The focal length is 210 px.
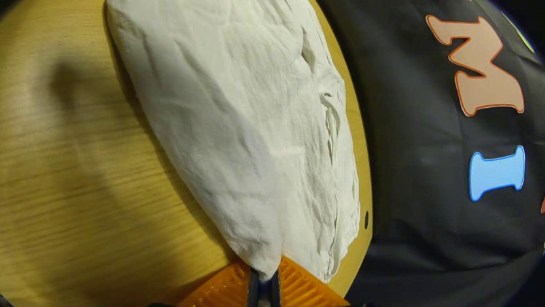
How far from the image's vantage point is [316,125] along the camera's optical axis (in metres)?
0.183

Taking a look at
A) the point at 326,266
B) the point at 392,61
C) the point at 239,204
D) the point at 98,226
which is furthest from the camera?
the point at 392,61

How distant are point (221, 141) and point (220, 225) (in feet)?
0.163

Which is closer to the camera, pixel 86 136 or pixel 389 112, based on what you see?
pixel 86 136

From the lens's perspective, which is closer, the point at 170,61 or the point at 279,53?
the point at 170,61

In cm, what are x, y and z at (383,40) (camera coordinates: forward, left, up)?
(52.0, -36.9, 42.0)

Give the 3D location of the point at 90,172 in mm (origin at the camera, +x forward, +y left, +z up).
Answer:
(59, 71, -7)

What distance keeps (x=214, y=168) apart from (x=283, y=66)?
0.109 meters

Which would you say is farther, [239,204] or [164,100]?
[239,204]

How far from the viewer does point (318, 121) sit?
184 millimetres

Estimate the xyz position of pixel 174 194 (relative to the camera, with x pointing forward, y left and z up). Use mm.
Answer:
(92, 48, -22)

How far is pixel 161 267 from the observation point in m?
0.076

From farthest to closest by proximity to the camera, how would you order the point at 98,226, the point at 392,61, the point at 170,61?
the point at 392,61 > the point at 170,61 > the point at 98,226

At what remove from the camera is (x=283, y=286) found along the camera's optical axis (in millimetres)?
90

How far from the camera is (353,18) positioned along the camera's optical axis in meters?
0.544

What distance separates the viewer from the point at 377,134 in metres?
0.621

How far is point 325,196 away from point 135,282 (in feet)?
0.553

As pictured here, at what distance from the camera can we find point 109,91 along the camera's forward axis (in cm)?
6.8

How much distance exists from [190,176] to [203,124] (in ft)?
0.094

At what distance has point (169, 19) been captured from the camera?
3.11 inches

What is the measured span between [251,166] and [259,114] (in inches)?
1.94

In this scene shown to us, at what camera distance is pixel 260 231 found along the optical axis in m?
0.111

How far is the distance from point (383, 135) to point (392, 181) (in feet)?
0.554
